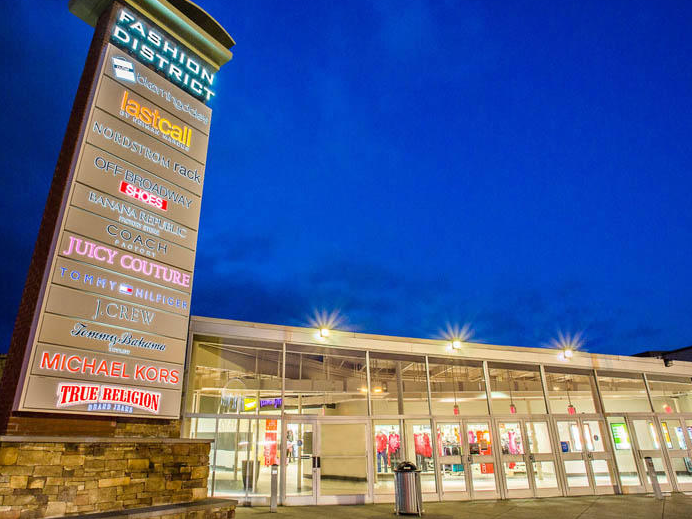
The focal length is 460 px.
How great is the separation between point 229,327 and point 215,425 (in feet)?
9.27

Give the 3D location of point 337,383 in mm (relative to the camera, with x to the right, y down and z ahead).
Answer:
(-342, 4120, 15702)

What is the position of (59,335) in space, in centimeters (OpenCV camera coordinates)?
(-459, 121, 714)

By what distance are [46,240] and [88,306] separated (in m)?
1.42

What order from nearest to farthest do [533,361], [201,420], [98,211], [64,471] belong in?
[64,471] → [98,211] → [201,420] → [533,361]

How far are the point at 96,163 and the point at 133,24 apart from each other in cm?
386

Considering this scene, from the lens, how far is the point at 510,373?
18.5 meters

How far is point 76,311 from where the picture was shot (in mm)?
7404

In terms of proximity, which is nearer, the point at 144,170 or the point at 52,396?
the point at 52,396

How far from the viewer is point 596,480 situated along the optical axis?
53.7 ft

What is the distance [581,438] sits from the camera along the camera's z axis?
16.4 metres

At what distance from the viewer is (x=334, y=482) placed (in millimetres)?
16375

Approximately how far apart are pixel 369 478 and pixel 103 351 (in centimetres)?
919

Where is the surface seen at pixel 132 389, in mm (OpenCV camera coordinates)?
(-3749, 2266, 7951)

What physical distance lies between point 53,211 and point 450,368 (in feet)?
46.1

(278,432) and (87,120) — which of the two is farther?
(278,432)

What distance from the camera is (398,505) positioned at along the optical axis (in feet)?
38.5

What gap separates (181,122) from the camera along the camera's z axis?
10.1 meters

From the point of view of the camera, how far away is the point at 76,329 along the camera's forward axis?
7.35 m

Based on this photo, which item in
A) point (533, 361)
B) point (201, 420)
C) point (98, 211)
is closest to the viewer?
point (98, 211)

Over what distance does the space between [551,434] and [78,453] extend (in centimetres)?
1463

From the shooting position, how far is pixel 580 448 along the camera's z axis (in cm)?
1632

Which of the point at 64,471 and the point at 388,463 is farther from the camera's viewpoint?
the point at 388,463
